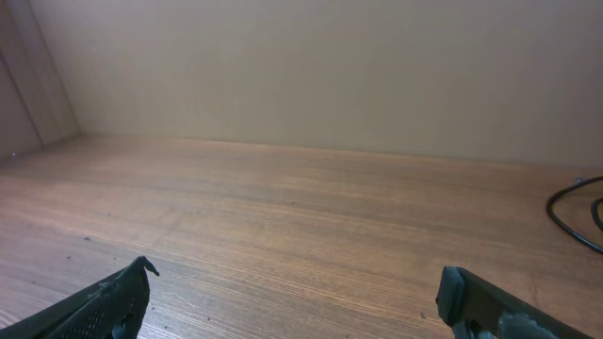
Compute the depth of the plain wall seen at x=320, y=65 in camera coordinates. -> 59.3 centimeters
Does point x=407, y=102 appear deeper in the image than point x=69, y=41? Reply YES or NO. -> NO
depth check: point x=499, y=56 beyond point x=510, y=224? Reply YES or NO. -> YES
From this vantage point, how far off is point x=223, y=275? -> 35.1 centimeters
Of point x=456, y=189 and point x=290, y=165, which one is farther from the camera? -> point x=290, y=165
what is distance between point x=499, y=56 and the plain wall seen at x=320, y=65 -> 30.0 centimeters
